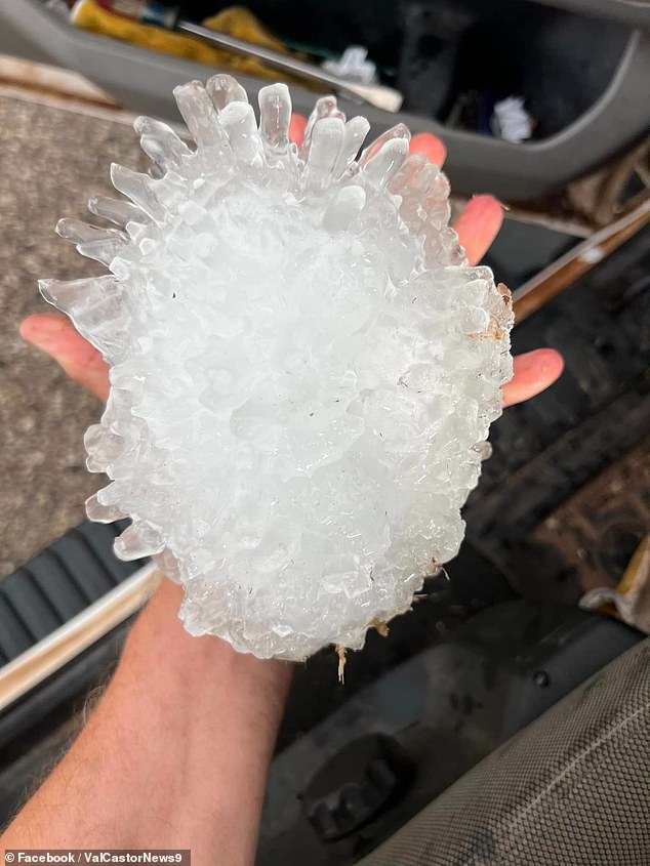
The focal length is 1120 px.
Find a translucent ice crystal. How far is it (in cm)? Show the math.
Pixel: (287, 370)
Endpoints: (230, 79), (316, 649)
Apparent size = √((316 - 230)² + (649 - 79)²) = 576 px
True size ≈ 18.0 cm
Depth = focal length · true size / apparent size = 1120 · 18.0 / 576 = 35.0 cm
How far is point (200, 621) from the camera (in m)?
0.36
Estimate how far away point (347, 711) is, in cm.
49.5
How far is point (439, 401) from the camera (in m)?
0.35
